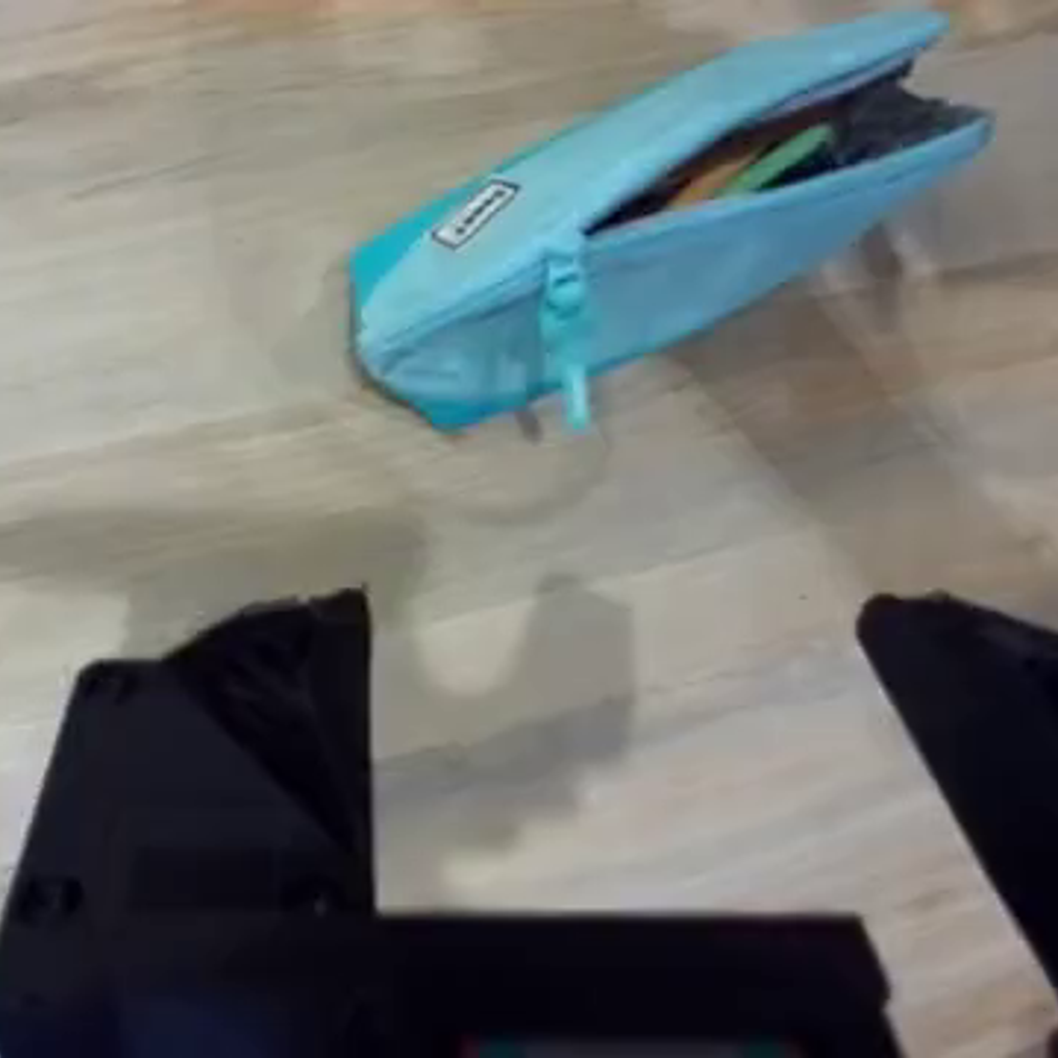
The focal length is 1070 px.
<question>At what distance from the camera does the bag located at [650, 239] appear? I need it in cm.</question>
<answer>~33.3 cm</answer>
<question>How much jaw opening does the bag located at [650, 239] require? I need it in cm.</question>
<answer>~8.4 cm</answer>
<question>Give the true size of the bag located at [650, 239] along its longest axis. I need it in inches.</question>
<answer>~8.8 in</answer>
